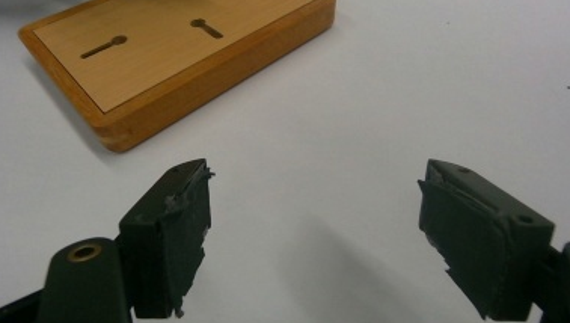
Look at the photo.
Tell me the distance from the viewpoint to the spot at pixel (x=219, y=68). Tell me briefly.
Relative to the camera, the spot at pixel (x=219, y=68) sits at a depth of 17.9cm.
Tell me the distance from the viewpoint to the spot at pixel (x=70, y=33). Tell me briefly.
Relative to the camera, the spot at pixel (x=70, y=33) sits at a depth of 20.0cm.
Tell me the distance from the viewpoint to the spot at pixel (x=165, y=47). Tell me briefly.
Relative to the camera, the spot at pixel (x=165, y=47) sits at a depth of 18.8cm.
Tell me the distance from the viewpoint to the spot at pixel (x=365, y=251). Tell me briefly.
Relative to the camera, the spot at pixel (x=365, y=251) sits at a depth of 13.6cm.
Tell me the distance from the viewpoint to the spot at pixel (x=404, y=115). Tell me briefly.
Relative to the camera, the spot at pixel (x=404, y=115) sits at a depth of 18.1cm.
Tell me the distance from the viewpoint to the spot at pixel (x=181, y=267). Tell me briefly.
Relative to the camera, the spot at pixel (x=181, y=267) sits at a depth of 7.4cm.
